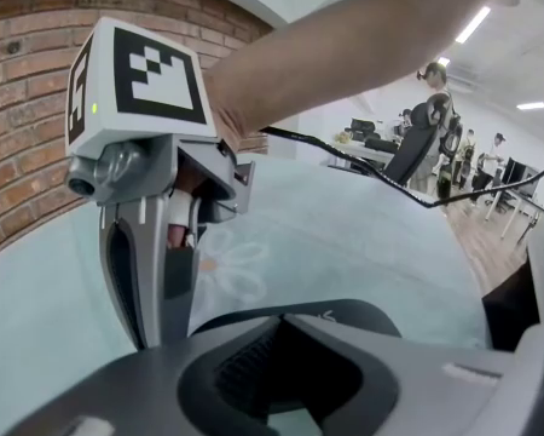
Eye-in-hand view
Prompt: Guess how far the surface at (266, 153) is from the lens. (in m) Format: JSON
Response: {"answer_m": 1.067}

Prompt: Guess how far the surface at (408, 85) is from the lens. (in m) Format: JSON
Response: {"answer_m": 3.552}

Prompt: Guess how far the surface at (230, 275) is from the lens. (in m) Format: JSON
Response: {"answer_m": 0.203}

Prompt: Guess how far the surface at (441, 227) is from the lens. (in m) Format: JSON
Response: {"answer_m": 0.331}

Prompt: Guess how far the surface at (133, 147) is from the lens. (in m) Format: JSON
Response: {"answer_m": 0.088}

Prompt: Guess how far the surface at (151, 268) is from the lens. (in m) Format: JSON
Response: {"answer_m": 0.093}

